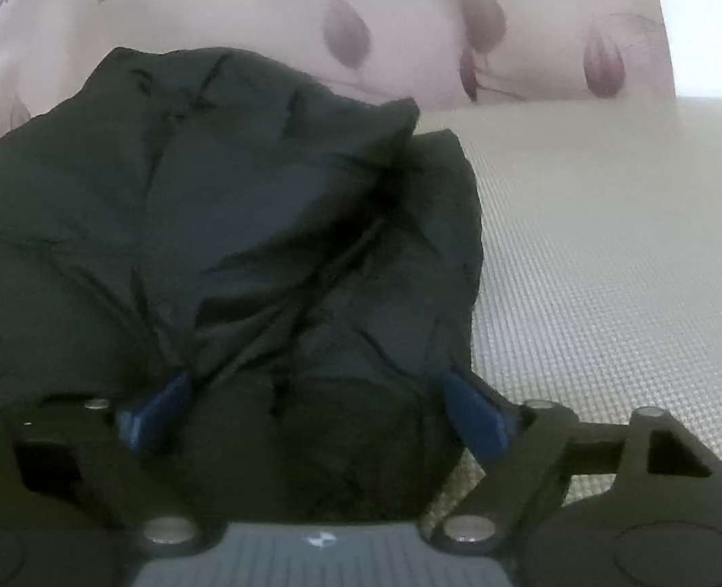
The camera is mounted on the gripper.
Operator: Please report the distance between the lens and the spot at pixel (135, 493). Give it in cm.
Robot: 6.2
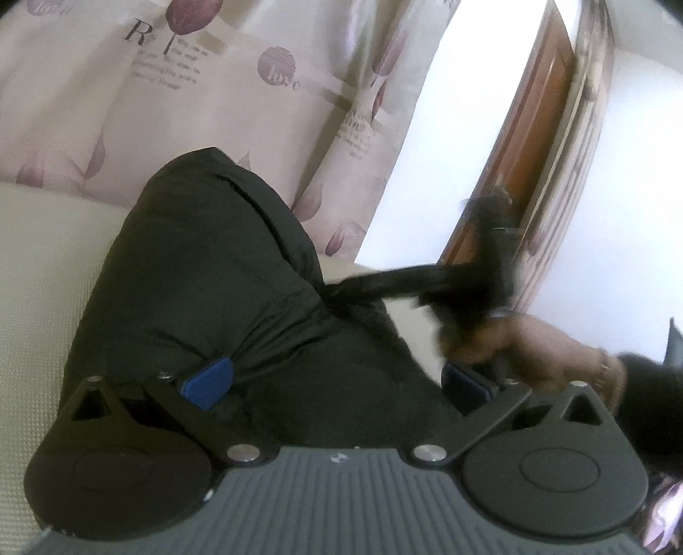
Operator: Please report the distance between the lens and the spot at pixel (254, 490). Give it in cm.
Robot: 4.8
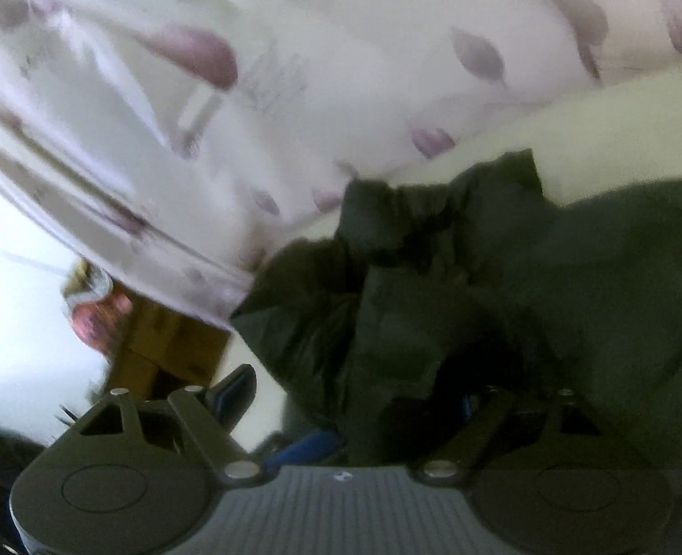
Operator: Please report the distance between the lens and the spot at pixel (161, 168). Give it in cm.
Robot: 57.8
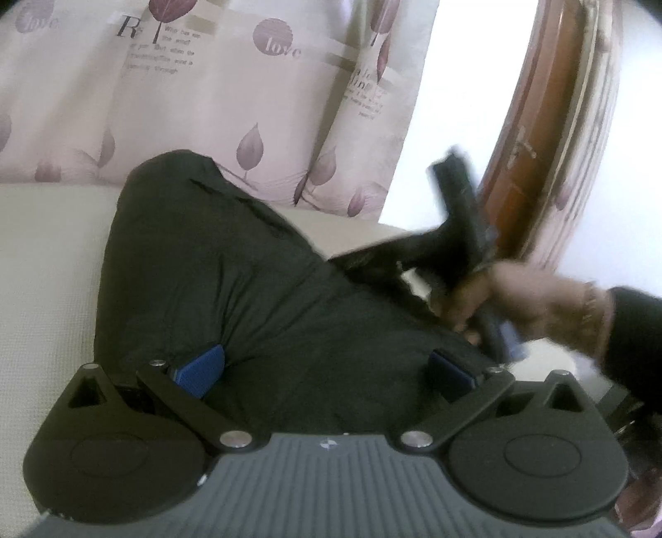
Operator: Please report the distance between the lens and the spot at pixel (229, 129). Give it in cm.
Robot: 50.5
